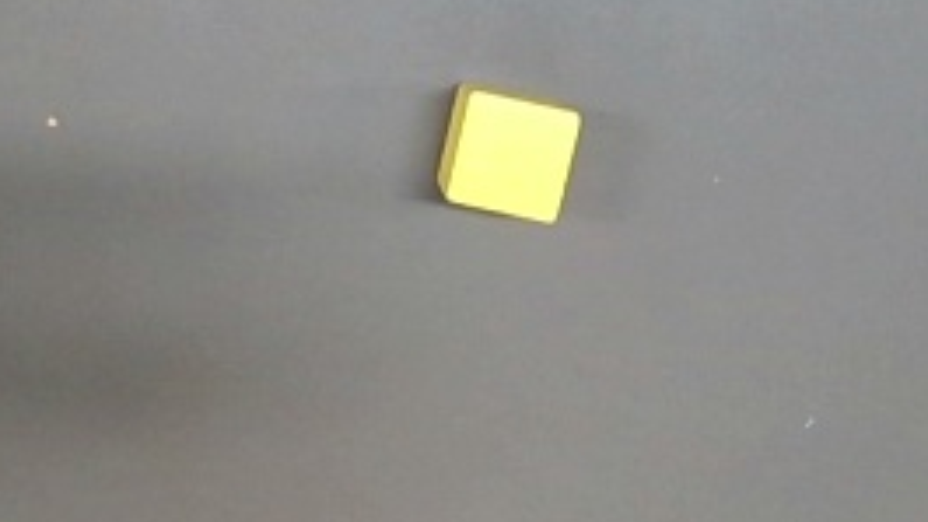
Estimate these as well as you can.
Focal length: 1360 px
In the real world, how wide is the yellow block at <506, 155>, in cm? Reply in plain English. Edge to edge, the yellow block at <506, 155> spans 5.5 cm.
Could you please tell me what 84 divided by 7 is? 84 divided by 7 is 12.
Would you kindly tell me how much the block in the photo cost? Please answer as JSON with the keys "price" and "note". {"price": null, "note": "The price can't be told from the photo."}
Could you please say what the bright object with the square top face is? It is a yellow block.
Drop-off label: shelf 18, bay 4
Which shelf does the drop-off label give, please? Shelf 18
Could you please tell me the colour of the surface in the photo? Dark grey
Looking at this photo, what's the depth of the yellow block at <506, 155>, in cm? Reply in plain English. The distance between the camera and the yellow block at <506, 155> comes out to 58.9 cm.
